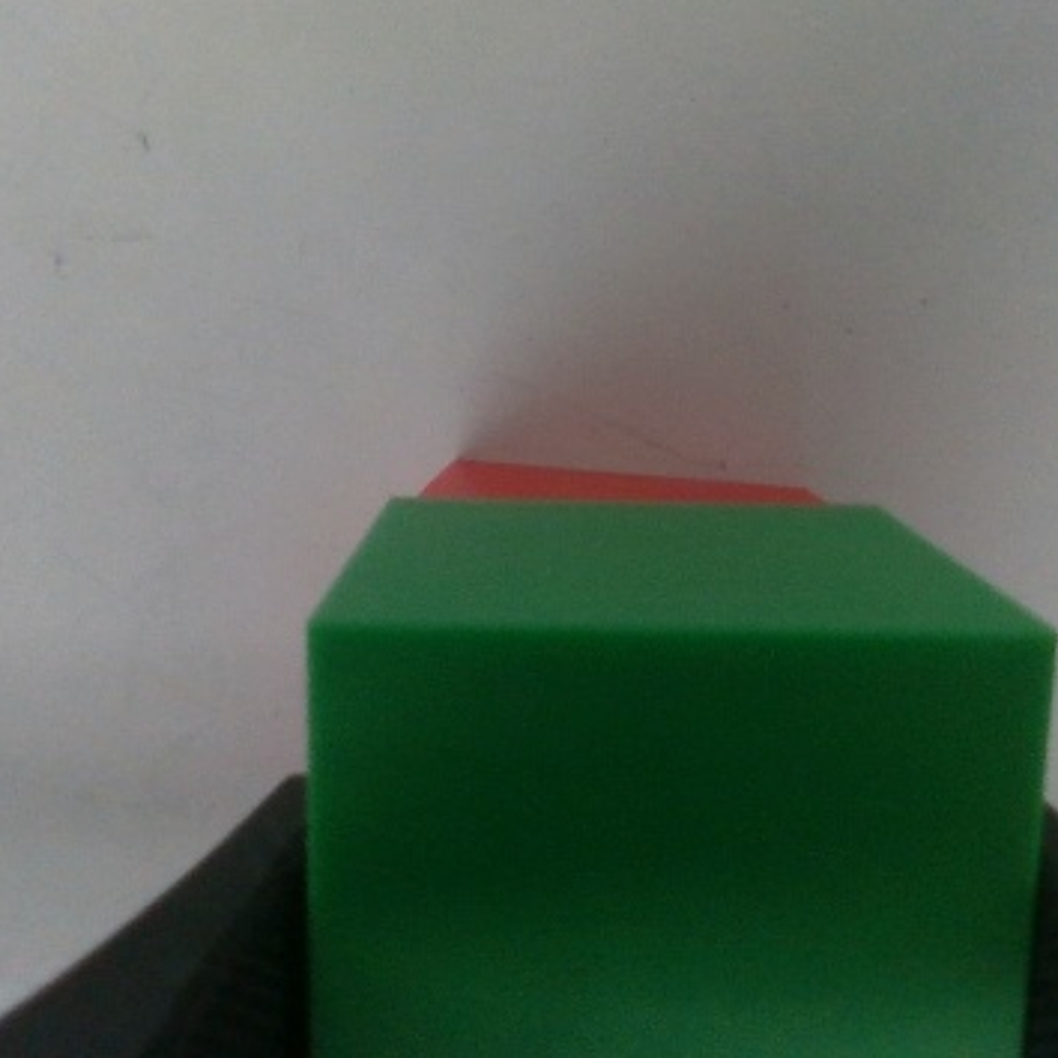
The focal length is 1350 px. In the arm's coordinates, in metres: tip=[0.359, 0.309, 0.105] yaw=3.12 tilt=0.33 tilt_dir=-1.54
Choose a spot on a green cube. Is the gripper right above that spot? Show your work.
Green cube: pixel (679, 790)
Spot straight below the gripper: (634, 891)
Error right in the picture ≈ 0.003 m
Error up in the picture ≈ 0.014 m
Picture right, in the arm's axes = (cos(yaw), sin(yaw)) = (cos(3.12), sin(3.12)) = (-1.000, 0.022)
Picture up, in the arm's axes = (-sin(yaw), cos(yaw)) = (-0.022, -1.000)
Move = error right × picture right + error up × picture up = 0.003 × (-1.000, 0.022) + 0.014 × (-0.022, -1.000) = (-0.003, -0.014) m
Goal = tip + move = (0.359, 0.309) + (-0.003, -0.014) = (0.356, 0.295) m
Length of the move = √((-0.003)² + (-0.014)²) = 0.014 m
Lined up (within 0.02 m)? 0.014 < 0.02, so yes
